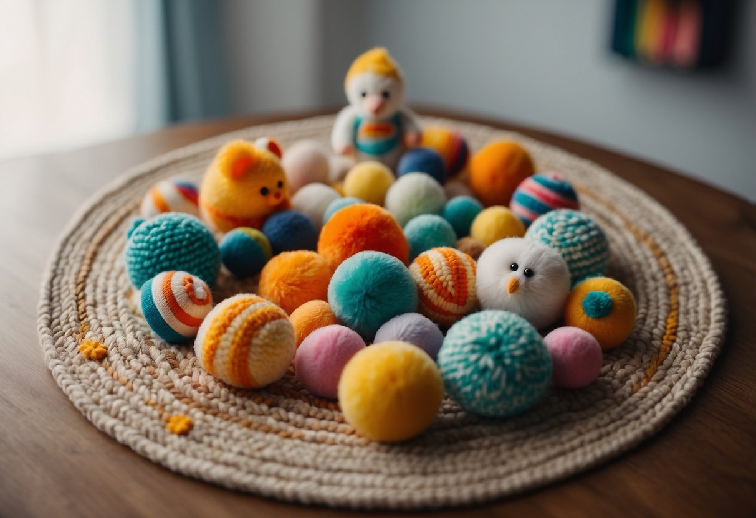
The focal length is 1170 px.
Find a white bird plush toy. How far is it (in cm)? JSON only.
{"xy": [375, 111], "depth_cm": 84.1}
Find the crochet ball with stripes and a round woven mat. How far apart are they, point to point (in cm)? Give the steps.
Crochet ball with stripes: pixel (245, 341), depth ≈ 64.5 cm
Round woven mat: pixel (315, 428), depth ≈ 63.5 cm
Offset in the image plane ≈ 6.0 cm
Depth offset = 64.5 − 63.5 = 1.0 cm
Total distance = √(offset in the image plane² + depth offset²) = √(6.0² + 1.0²) = 6.1 cm
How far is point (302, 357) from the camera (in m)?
0.659
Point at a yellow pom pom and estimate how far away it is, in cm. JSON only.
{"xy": [390, 391], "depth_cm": 60.7}
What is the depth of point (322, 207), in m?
0.803
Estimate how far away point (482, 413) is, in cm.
63.8
